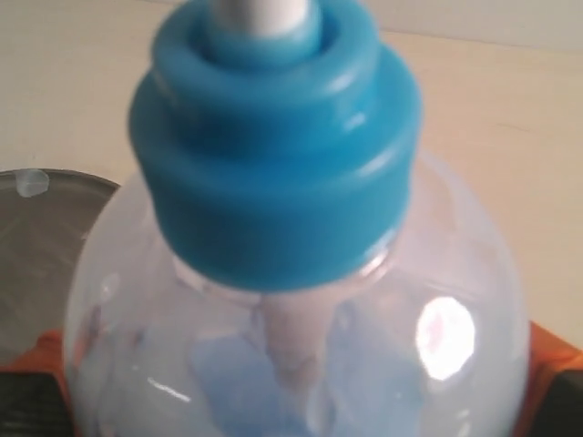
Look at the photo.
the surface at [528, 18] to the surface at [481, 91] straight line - 10.7cm
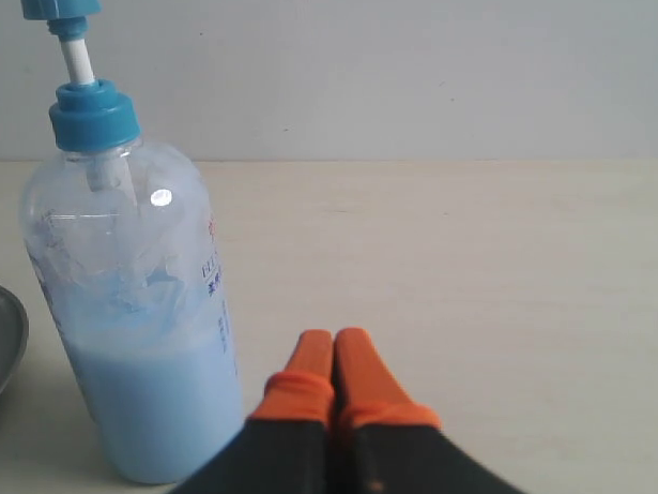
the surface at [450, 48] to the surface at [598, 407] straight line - 42.2cm
